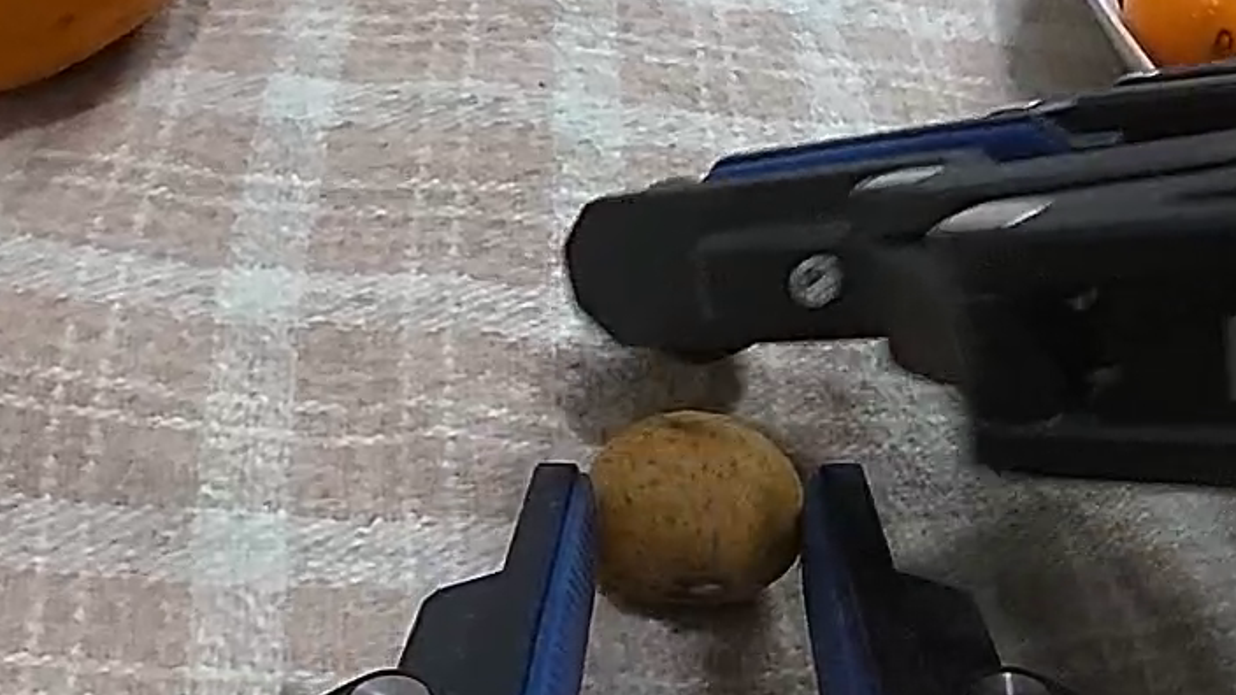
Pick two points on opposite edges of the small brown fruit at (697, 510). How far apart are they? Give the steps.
Real size ≈ 2.4 cm
Edge pixels: (691, 412), (704, 604)
Size in pixels = √((704 - 691)² + (604 - 412)²) = 192 px
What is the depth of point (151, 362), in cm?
13.3
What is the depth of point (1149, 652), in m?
0.143
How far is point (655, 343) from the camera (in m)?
0.131
